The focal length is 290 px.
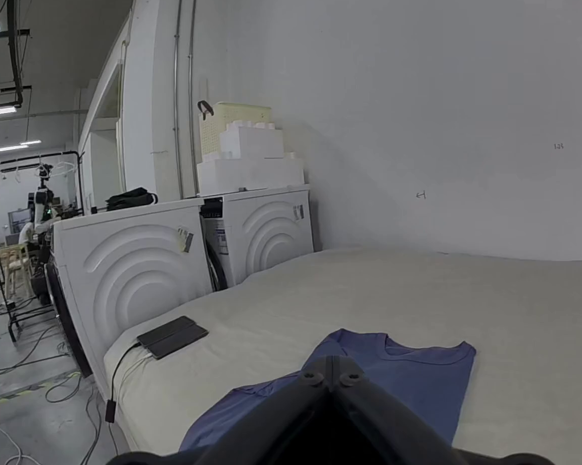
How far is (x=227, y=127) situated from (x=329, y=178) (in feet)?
2.054

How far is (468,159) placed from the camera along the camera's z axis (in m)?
1.035

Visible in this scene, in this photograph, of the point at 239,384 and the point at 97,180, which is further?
the point at 97,180

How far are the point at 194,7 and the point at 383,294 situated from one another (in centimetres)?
248.1

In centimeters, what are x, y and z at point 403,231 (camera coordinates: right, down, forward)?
(54.7, -0.4, 131.6)

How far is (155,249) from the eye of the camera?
92.9cm

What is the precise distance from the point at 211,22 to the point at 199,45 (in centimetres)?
27.3

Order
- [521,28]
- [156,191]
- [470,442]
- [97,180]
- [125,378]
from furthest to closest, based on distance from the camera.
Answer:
1. [97,180]
2. [156,191]
3. [521,28]
4. [125,378]
5. [470,442]

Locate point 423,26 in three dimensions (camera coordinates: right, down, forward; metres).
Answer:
(0.589, -0.989, 1.016)

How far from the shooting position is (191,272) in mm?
1038

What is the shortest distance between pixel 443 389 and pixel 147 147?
2.084 meters

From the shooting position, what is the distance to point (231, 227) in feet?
3.841

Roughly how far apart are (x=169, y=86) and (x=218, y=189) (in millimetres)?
1183

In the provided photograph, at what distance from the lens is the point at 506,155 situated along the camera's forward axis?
0.913m

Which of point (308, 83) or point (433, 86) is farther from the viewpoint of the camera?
point (308, 83)

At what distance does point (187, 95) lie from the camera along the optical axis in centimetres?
186.8

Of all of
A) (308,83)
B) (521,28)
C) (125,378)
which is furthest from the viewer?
(308,83)

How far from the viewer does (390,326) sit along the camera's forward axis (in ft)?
1.942

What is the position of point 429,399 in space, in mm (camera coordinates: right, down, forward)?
(200, 255, 345)

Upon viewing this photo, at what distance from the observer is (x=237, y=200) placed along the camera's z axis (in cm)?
119.1

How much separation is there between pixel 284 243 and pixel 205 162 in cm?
54.1

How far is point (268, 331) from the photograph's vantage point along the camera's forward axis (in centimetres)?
66.3

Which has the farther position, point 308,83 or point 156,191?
point 156,191
